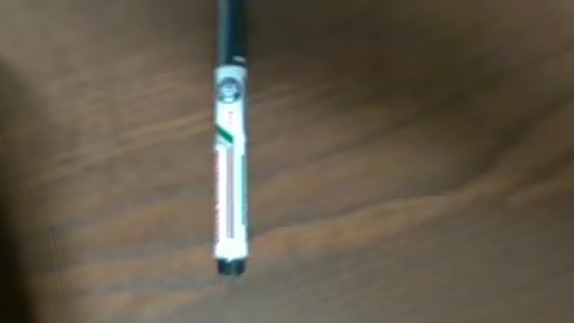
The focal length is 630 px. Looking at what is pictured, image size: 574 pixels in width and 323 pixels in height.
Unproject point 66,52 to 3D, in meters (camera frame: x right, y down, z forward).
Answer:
(-0.117, -0.058, 0.317)

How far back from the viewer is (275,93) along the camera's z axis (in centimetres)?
32.1

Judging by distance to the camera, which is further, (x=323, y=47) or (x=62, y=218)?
(x=323, y=47)

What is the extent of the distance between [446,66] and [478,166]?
5.2cm

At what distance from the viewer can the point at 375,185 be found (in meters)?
0.316

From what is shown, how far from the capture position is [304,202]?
0.312m

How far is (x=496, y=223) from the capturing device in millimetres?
316

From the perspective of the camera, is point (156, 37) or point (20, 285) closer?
point (20, 285)

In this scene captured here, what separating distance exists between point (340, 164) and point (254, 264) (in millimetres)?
65

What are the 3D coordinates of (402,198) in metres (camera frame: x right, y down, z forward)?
(0.053, 0.018, 0.316)

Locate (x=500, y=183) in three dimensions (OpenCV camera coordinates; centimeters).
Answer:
(9.9, 1.1, 32.0)

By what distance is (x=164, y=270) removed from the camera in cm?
30.1

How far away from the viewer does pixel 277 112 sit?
1.047 ft

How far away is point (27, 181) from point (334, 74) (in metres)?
0.166

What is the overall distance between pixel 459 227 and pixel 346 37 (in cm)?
10.8

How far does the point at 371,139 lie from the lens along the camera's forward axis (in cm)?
32.0

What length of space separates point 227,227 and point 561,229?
0.156m

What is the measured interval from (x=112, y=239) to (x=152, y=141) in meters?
0.054

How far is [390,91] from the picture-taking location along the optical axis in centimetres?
32.5

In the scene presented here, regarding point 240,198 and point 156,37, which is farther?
point 156,37

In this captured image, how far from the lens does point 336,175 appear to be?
31.5 cm
